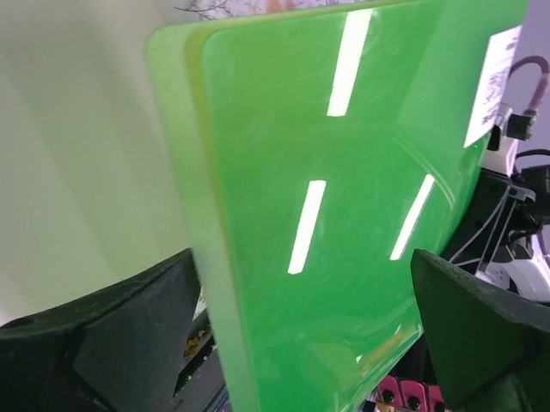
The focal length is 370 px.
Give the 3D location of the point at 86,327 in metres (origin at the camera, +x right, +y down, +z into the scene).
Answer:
(-0.037, 0.024, 0.076)

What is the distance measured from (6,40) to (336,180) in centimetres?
18.6

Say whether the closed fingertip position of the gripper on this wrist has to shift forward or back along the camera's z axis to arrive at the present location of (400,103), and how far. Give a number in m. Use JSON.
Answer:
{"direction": "forward", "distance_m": 0.022}

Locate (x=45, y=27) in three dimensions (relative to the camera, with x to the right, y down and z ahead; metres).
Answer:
(-0.128, -0.100, 0.219)

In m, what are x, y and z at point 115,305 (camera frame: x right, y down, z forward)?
(-0.037, 0.023, 0.089)

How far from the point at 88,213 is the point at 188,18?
0.178 m

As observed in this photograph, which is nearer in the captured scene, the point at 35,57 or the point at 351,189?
the point at 351,189

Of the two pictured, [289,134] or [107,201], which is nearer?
[289,134]

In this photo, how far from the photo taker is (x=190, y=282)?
0.445 ft

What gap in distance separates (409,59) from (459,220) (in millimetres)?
187

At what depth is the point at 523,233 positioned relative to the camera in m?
0.398

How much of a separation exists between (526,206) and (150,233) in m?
0.361

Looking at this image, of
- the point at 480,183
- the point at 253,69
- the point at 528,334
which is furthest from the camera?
the point at 480,183

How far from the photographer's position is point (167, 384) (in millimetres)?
115

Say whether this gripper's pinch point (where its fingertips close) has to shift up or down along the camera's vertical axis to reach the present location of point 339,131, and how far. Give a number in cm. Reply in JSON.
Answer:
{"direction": "up", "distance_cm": 5.1}

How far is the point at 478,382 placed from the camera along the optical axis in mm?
85

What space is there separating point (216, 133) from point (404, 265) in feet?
0.562

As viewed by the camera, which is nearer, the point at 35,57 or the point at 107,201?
the point at 35,57

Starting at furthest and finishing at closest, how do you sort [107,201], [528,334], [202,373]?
[202,373] > [107,201] > [528,334]

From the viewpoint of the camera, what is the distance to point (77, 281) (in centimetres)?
24.1

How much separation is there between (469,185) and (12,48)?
0.311 metres

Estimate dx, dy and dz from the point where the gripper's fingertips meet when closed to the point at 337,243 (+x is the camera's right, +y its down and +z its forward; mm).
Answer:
(18, -2, 28)

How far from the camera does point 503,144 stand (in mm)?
306

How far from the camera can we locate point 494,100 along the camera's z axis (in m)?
0.243

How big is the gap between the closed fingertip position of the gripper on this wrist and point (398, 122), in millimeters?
82

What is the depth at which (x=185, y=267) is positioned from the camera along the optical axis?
0.130 meters

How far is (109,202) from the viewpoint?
0.846 ft
